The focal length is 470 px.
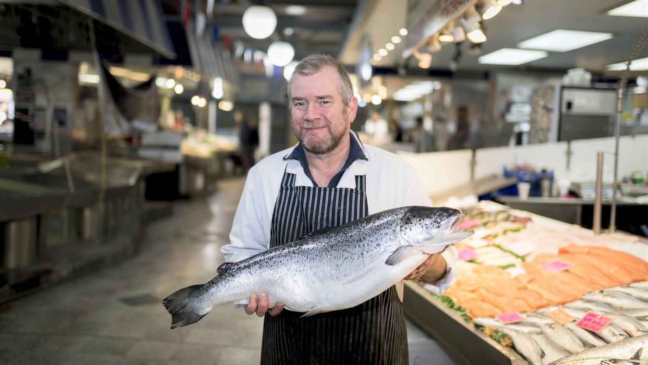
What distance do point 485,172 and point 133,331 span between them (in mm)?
5386

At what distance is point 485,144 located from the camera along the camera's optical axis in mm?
12445

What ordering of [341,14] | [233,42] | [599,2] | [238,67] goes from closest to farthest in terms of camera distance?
1. [599,2]
2. [341,14]
3. [233,42]
4. [238,67]

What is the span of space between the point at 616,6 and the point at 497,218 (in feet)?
12.7

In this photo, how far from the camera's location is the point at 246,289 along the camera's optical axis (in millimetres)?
1965

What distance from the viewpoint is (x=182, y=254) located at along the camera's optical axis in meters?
7.05

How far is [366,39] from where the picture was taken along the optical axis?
35.2 ft

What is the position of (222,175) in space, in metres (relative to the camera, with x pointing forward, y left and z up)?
(18.84, 4.05, 0.28)

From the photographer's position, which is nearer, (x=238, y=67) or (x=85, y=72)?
(x=85, y=72)

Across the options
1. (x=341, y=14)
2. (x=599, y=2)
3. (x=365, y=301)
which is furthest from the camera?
(x=341, y=14)

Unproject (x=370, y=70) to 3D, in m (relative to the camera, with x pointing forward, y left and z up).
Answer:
(10.83, -1.06, 2.57)

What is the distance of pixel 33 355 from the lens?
12.2ft

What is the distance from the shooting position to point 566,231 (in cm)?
457

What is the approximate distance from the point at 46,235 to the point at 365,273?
5.80m

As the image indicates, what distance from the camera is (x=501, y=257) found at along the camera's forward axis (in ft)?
13.3

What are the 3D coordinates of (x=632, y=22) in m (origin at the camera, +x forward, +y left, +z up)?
(7.37, -4.81, 2.49)

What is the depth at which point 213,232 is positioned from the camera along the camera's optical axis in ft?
28.8

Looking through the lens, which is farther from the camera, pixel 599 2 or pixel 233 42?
pixel 233 42

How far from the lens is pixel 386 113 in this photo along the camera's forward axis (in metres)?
26.5

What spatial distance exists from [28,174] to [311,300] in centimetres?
521

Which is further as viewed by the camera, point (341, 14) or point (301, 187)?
point (341, 14)

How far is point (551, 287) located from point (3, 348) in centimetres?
429

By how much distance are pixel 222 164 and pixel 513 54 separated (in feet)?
37.8
